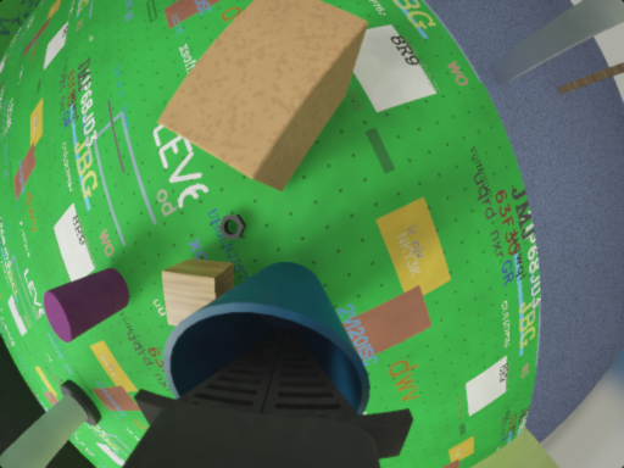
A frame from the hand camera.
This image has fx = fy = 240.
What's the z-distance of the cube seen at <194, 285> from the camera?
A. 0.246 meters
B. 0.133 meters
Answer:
B
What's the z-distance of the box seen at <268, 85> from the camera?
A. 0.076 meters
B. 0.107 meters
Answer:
A
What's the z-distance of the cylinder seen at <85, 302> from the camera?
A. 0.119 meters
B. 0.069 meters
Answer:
A
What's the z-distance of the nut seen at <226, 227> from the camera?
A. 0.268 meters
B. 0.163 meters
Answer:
B
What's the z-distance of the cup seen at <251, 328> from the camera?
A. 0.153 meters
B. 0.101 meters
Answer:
A
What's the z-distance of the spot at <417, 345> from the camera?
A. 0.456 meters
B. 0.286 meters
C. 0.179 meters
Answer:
C
